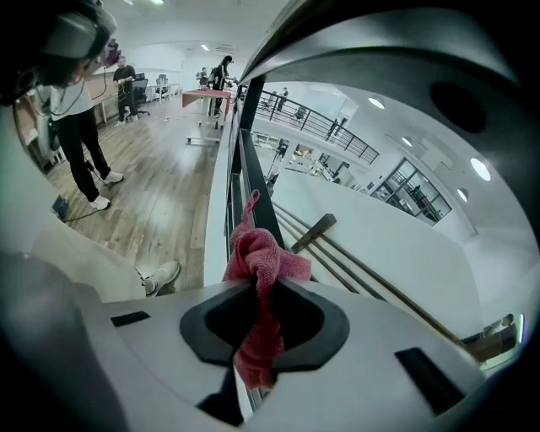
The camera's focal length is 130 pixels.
1. Distance to point (x=303, y=123) exceeds distance to point (x=315, y=241) by how much (metres)? Leave out the unit.
2.20
2. Of point (x=274, y=253) and point (x=337, y=278), which is a longer way from the camera?
point (x=337, y=278)
3. From where this photo was taken, how far away is point (x=221, y=215) (metres)? Leave out the unit.
1.04
4. How much distance lies between point (x=353, y=162) and point (x=326, y=279), point to point (metres)? Leave out the unit.
6.62
5. Compare the depth of point (x=353, y=162) and point (x=326, y=279). Which is farther?
point (x=353, y=162)
